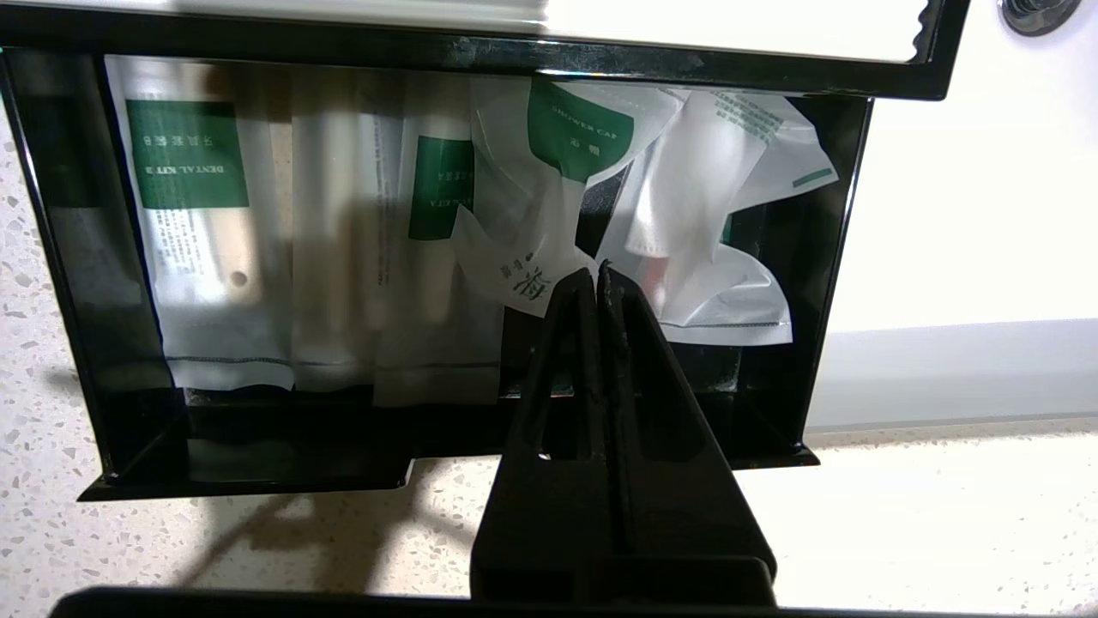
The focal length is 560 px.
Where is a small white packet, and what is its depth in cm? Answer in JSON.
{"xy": [189, 104], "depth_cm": 14.3}
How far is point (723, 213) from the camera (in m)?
0.154
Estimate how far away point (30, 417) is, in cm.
19.5
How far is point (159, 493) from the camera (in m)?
0.148
